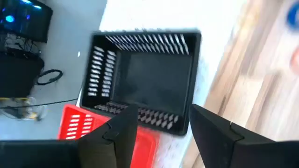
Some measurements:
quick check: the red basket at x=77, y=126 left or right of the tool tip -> Easy: left.
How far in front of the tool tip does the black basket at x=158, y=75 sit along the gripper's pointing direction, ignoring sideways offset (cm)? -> Looks like 12.3 centimetres.
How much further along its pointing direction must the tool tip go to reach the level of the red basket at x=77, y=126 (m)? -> Roughly 0.112 metres.
